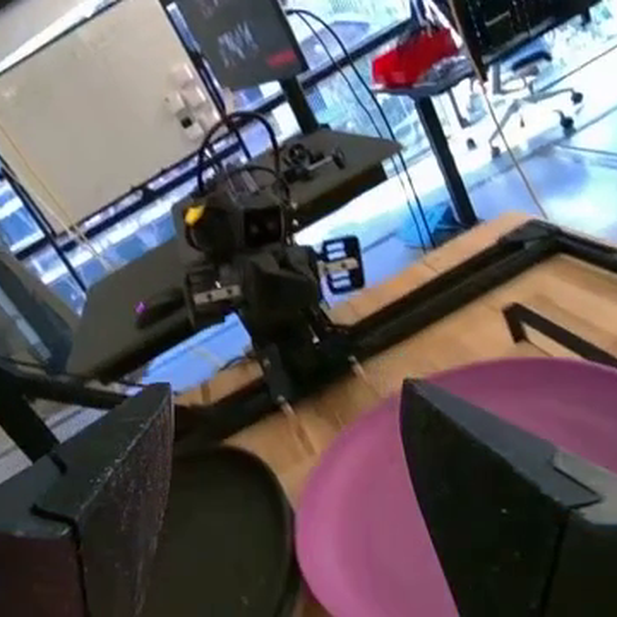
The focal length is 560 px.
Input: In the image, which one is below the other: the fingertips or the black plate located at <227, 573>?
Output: the black plate located at <227, 573>
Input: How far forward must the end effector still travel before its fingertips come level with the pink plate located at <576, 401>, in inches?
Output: 6.9 in
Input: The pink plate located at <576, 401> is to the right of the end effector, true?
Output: yes
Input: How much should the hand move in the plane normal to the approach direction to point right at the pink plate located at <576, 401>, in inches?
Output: right: 7.1 in; down: 4.0 in
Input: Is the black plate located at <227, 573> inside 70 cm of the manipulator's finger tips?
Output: yes
